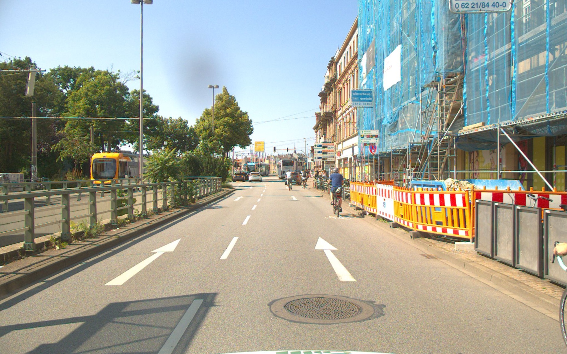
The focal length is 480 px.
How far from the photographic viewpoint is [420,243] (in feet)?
35.9

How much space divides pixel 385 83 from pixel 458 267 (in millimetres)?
20293

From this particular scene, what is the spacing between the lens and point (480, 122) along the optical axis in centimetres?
1468

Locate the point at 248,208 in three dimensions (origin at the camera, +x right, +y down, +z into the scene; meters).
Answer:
(-1.75, 1.47, 21.25)

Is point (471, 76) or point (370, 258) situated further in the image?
point (471, 76)

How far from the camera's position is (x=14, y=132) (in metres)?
43.5

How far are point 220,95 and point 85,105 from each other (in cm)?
1919

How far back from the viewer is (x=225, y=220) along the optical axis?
52.7 feet

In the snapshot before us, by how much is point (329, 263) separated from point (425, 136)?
1027 cm

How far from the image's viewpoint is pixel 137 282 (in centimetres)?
698

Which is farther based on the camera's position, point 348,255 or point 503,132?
point 503,132

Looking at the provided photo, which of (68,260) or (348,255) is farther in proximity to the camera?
(348,255)

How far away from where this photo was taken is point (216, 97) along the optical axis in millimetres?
72606

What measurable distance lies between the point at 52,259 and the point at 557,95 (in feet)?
35.8

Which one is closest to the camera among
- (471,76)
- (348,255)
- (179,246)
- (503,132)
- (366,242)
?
(348,255)

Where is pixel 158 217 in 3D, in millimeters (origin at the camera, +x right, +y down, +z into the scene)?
(-4530, 1444, 16653)

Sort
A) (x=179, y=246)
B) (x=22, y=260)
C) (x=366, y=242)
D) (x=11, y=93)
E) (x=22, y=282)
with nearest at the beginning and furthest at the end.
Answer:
(x=22, y=282) → (x=22, y=260) → (x=179, y=246) → (x=366, y=242) → (x=11, y=93)

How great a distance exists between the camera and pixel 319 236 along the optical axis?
39.8 ft

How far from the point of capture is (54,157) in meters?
56.0

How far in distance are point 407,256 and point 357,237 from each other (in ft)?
9.43

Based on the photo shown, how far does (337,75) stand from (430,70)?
159ft

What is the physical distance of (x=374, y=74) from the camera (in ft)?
99.5

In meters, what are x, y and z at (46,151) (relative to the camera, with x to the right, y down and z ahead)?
(-27.10, -2.41, 53.49)
